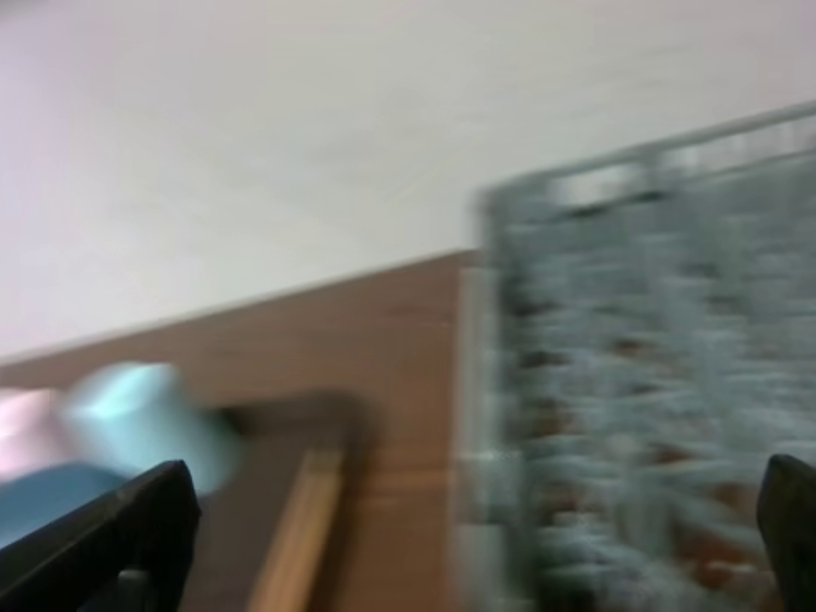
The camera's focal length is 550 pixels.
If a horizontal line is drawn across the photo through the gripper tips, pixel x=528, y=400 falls above it.
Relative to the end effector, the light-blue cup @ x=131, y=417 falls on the left.
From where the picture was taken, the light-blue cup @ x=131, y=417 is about 348 mm away.
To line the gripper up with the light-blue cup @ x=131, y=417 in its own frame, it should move 223 mm left and 139 mm down.
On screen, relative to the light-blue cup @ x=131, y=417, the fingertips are lower.
